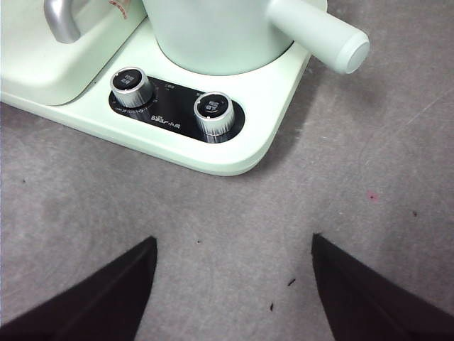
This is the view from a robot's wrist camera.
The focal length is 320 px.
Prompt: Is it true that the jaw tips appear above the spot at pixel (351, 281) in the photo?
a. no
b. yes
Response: b. yes

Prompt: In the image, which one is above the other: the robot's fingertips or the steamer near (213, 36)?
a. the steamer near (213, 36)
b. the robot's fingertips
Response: a. the steamer near (213, 36)

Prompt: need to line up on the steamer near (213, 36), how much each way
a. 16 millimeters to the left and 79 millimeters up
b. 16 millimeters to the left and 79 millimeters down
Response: a. 16 millimeters to the left and 79 millimeters up

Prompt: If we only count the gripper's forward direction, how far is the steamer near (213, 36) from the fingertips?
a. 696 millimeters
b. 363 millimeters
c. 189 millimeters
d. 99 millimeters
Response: c. 189 millimeters

